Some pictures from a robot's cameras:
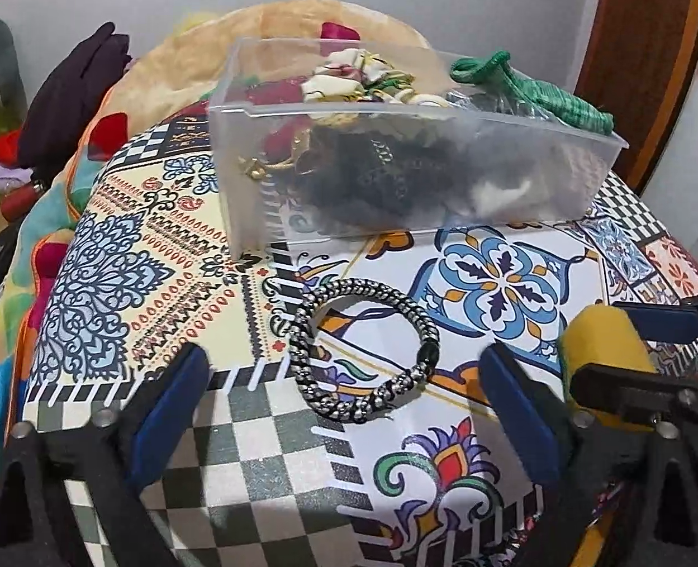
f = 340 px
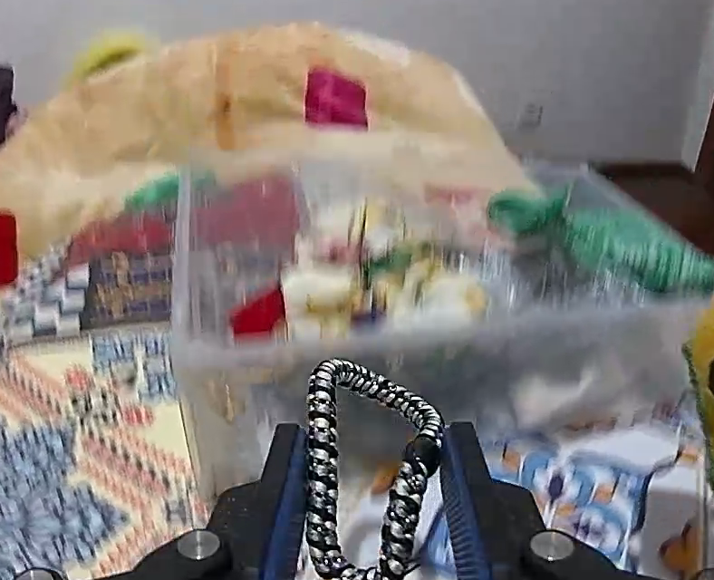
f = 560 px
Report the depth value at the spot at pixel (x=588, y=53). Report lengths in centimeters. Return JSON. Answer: {"value_cm": 168.1}
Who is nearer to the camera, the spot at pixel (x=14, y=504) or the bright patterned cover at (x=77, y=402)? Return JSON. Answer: {"value": "spot at pixel (x=14, y=504)"}
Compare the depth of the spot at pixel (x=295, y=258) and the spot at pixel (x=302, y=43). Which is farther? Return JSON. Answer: {"value": "spot at pixel (x=302, y=43)"}
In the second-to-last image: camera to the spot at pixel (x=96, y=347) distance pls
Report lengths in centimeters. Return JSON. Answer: {"value_cm": 11.8}
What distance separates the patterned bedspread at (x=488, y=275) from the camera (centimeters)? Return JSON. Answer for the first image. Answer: {"value_cm": 17.1}
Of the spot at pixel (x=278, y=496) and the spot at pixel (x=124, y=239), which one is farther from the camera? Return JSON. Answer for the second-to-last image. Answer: {"value": "spot at pixel (x=124, y=239)"}
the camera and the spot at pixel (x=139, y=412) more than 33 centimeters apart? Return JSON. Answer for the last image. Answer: {"value": false}
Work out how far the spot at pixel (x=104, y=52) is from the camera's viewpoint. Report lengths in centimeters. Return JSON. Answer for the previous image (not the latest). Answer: {"value_cm": 49.1}
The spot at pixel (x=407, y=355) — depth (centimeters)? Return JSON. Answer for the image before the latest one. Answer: {"value_cm": 13.7}
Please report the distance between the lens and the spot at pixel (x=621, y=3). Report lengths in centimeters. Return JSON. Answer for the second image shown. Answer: {"value_cm": 158.9}
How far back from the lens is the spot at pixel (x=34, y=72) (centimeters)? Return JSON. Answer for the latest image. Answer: {"value_cm": 123.2}
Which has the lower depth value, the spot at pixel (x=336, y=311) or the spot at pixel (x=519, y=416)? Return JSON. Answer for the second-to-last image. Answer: {"value": "spot at pixel (x=519, y=416)"}
